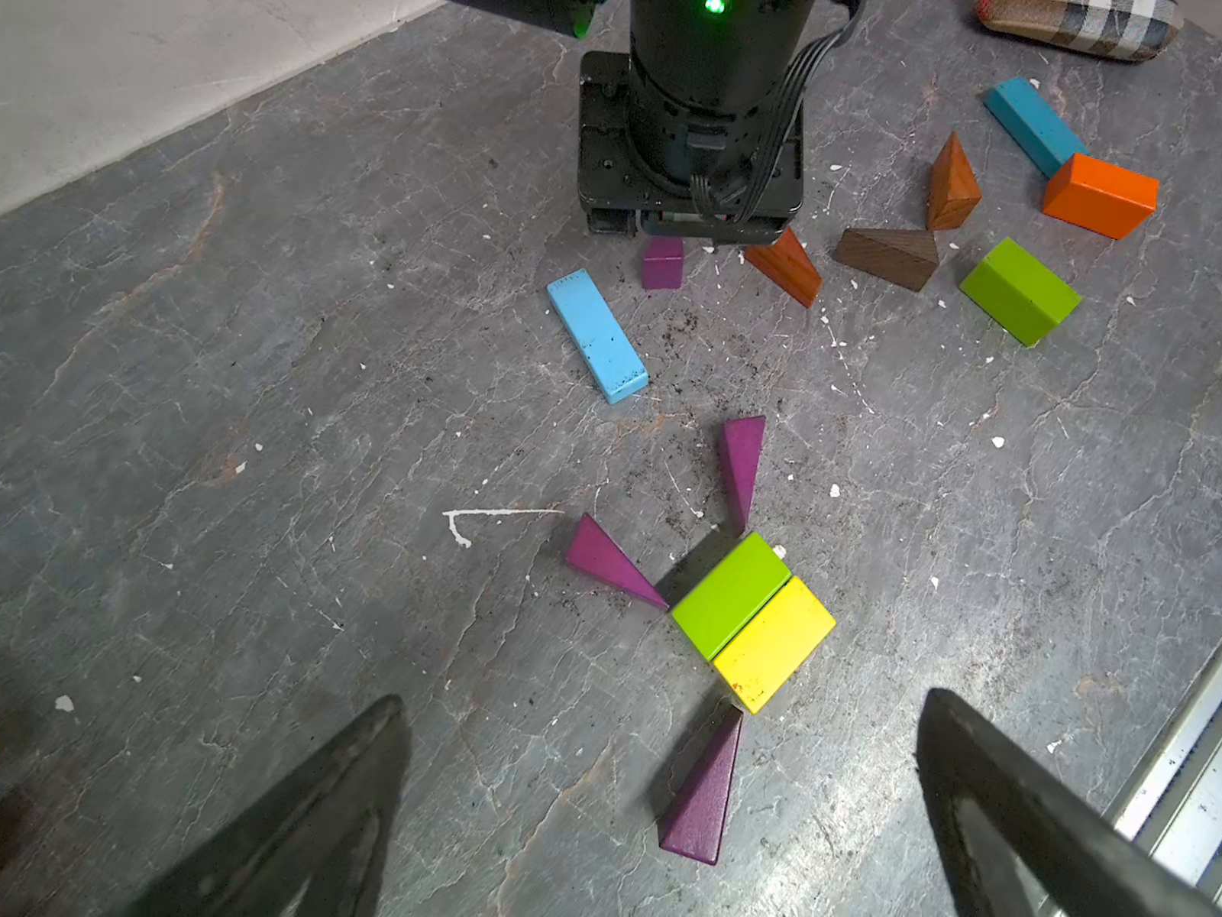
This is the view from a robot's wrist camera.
How far does the yellow block at pixel [780, 638] extend at its longest? Answer: About 2.3 inches.
Find the distance between the green block at pixel [1013, 288] and the camera. Answer: About 12.9 inches.
How far off is the yellow block at pixel [780, 638] from whoever took this picture? Answer: About 9.8 inches.
Any idea how far the yellow block at pixel [780, 638] is from the green block at pixel [1013, 288]? Answer: About 10.2 inches.
